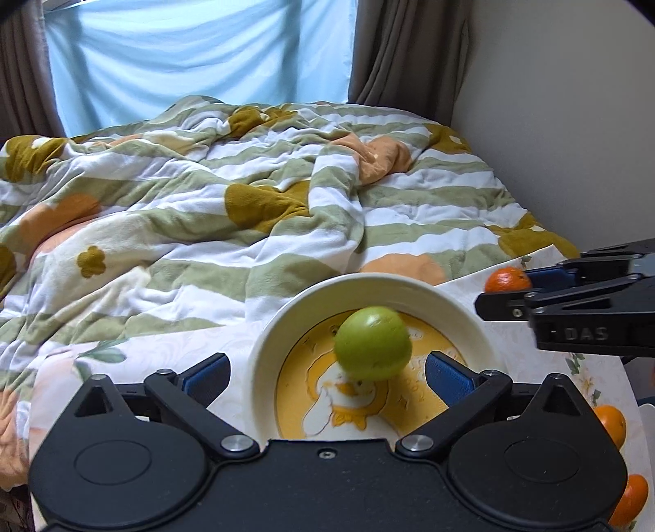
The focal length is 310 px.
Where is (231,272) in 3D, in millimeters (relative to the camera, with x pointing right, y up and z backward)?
(-163, 23, -500)

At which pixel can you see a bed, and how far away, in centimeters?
(287, 197), 57.9 centimeters

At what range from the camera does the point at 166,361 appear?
0.727 feet

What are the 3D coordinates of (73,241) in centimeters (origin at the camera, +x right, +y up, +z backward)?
(-51.2, 9.0, -45.2)

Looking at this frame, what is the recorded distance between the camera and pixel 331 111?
93.5cm

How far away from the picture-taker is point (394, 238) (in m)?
0.59

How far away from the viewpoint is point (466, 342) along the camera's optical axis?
23.4 centimetres

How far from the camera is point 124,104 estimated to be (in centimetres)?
90.1

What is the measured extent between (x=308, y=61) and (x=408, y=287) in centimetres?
123.8

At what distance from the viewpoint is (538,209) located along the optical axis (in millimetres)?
786

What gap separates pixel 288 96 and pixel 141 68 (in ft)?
2.17

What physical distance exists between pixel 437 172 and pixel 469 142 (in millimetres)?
486

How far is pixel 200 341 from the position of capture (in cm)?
24.6

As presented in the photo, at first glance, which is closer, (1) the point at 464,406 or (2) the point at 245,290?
(1) the point at 464,406

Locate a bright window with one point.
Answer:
(197, 57)

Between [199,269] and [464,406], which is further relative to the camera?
[199,269]

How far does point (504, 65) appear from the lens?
705 mm

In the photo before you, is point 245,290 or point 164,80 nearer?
point 245,290

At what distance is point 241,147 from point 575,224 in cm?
98.1
